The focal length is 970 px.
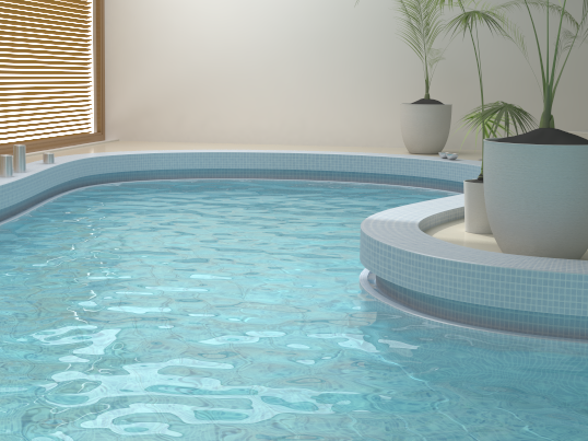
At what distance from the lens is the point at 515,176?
5217mm

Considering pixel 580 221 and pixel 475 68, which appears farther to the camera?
pixel 475 68

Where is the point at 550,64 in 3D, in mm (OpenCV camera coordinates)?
(3418, -2103, 13323)

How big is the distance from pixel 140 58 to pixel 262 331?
10249 millimetres

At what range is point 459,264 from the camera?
16.2 ft

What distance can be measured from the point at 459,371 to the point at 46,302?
7.55 feet

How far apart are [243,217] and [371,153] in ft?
11.3

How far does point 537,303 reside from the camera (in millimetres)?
4785

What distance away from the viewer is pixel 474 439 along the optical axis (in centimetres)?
347

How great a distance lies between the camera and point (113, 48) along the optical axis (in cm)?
1443

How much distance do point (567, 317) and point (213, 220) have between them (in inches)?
162

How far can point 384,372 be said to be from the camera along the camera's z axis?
419 centimetres

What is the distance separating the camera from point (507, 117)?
594 cm

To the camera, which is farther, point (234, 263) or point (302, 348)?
point (234, 263)

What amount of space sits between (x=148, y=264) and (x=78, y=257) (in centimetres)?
54

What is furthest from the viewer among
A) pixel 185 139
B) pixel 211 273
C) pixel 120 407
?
pixel 185 139

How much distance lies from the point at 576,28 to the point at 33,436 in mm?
11398

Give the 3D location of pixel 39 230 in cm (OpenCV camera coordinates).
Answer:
(-205, 8, 768)

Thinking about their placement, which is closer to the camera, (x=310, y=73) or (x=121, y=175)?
(x=121, y=175)

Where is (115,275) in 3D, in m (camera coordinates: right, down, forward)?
(-1.12, 0.34, 6.02)

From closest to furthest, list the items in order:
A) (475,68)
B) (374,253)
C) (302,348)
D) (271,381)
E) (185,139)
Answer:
(271,381), (302,348), (374,253), (475,68), (185,139)

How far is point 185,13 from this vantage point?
14148 millimetres

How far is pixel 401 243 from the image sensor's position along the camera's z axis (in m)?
5.41
